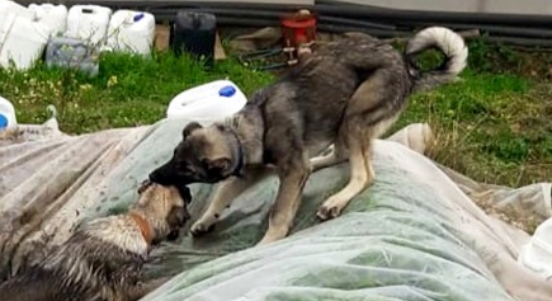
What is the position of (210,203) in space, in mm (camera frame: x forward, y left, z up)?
(5899, 272, -220)

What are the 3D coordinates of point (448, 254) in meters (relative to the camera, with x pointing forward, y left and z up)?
(4.82, -0.58, -0.35)

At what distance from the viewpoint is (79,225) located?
19.3 ft

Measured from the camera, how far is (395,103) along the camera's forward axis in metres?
5.65

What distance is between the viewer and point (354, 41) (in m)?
5.85

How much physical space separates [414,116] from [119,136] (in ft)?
9.00

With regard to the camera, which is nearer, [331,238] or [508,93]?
[331,238]

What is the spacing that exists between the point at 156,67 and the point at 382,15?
1865 millimetres

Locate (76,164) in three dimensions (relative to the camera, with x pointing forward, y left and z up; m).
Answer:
(6.23, 0.87, -0.06)

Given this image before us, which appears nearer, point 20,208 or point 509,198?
point 20,208

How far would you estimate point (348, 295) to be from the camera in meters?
4.15

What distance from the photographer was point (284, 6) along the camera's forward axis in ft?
34.5

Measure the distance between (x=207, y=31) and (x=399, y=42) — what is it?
1.30 meters

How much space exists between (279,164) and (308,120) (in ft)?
0.74

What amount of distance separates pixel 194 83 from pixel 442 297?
16.6ft

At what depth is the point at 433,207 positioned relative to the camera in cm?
550

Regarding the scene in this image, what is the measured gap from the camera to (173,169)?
215 inches

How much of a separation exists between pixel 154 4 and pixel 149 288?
5.22 metres

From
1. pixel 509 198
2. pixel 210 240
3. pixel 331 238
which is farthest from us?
pixel 509 198

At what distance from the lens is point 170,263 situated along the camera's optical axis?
565cm

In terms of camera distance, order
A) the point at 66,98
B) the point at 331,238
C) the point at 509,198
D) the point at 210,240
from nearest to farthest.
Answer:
1. the point at 331,238
2. the point at 210,240
3. the point at 509,198
4. the point at 66,98

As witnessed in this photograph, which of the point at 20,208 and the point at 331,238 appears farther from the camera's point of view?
the point at 20,208

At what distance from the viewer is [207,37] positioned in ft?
31.4
